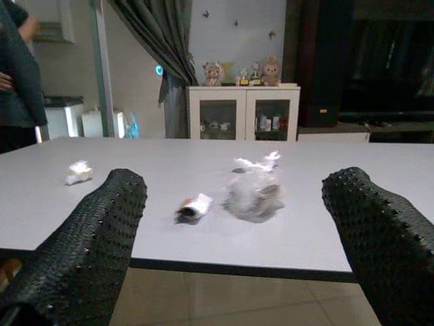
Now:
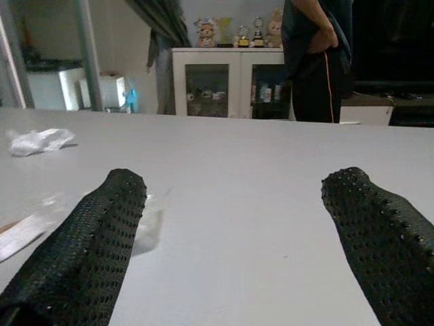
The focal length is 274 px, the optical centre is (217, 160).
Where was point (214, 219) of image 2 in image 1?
[316, 198]
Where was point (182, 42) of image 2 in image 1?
[191, 81]
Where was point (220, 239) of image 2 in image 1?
hidden
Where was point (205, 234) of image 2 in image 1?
[318, 205]
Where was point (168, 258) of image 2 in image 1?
[308, 217]
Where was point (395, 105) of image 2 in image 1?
[371, 132]
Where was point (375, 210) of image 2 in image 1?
on the gripper
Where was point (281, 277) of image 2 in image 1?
hidden
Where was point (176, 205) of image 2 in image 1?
[283, 193]
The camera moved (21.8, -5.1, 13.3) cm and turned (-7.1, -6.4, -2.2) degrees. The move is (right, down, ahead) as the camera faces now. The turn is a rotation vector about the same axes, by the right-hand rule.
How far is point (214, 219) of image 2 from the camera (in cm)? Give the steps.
Match in image 1: (316, 198)
Lens distortion: small
Corrected for the turn = (316, 198) rotated by (7.1, 6.4, 2.2) degrees = (350, 169)
Shift in x = 350 - 214 = 136 px
Pixels from centre = 350 - 217 = 133 px
Depth = (focal length * move right - pixels from centre * move ahead) / shift = (274 * 21.8 - 133 * 13.3) / 136 = (5973.2 - 1768.9) / 136 = 4204.3 / 136 = 30.9 cm
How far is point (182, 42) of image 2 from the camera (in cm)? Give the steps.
Match in image 1: (191, 81)
Lens distortion: small
Corrected for the turn = (191, 81) rotated by (7.1, 6.4, 2.2) degrees = (225, 43)
Shift in x = 225 - 182 = 43 px
Pixels from centre = 225 - 217 = 8 px
Depth = (focal length * move right - pixels from centre * move ahead) / shift = (274 * 21.8 - 8 * 13.3) / 43 = (5973.2 - 106.4) / 43 = 5866.8 / 43 = 136.4 cm
